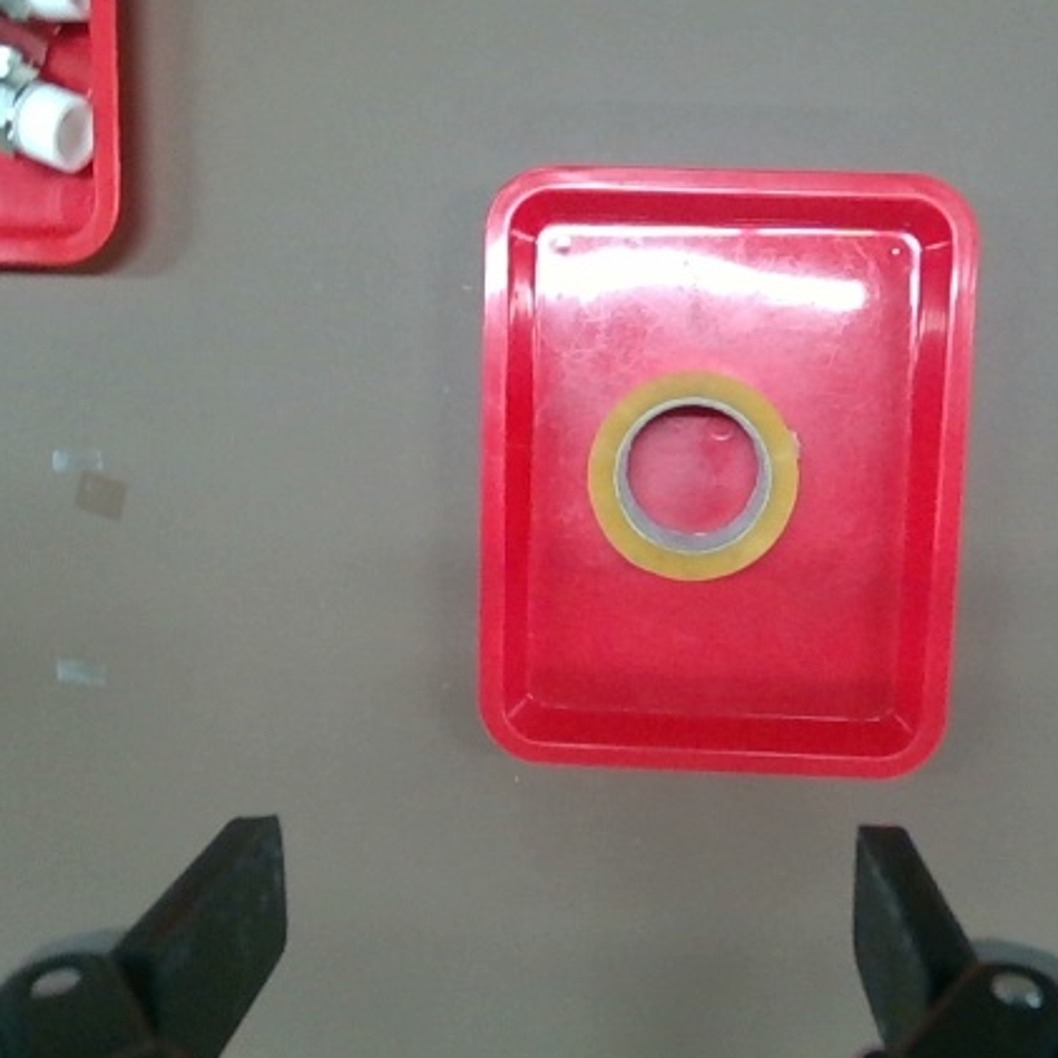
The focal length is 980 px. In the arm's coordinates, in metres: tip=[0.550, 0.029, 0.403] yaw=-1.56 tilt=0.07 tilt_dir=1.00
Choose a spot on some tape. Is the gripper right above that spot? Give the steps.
Tape: at (662, 551)
Going straight down, the gripper lands at: (656, 546)
Gap right in the image: about 0.003 m
Gap up in the image: about -0.002 m
Image right, in the arm's axes = (cos(yaw), sin(yaw)) = (cos(-1.56), sin(-1.56)) = (0.011, -1.000)
Image up, in the arm's axes = (-sin(yaw), cos(yaw)) = (1.000, 0.011)
Move = gap right * image right + gap up * image up = 0.003 * (0.011, -1.000) + (-0.002) * (1.000, 0.011) = (-0.002, -0.003) m
Target = tip + move = (0.550, 0.029) + (-0.002, -0.003) = (0.548, 0.026) m
Distance to move = sqrt((-0.002)^2 + (-0.003)^2) = 0.004 m
Lined up (within 0.02 m)? 0.004 < 0.02, so yes
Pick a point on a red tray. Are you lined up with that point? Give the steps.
Red tray: at (818, 290)
Going straight down, the gripper lands at: (656, 546)
Gap right in the image: about 0.093 m
Gap up in the image: about 0.143 m
Image right, in the arm's axes = (cos(yaw), sin(yaw)) = (cos(-1.56), sin(-1.56)) = (0.011, -1.000)
Image up, in the arm's axes = (-sin(yaw), cos(yaw)) = (1.000, 0.011)
Move = gap right * image right + gap up * image up = 0.093 * (0.011, -1.000) + 0.143 * (1.000, 0.011) = (0.144, -0.091) m
Target = tip + move = (0.550, 0.029) + (0.144, -0.091) = (0.694, -0.062) m
Distance to move = sqrt(0.144^2 + (-0.091)^2) = 0.170 m
Lined up (within 0.02 m)? 0.170 >= 0.02, so no
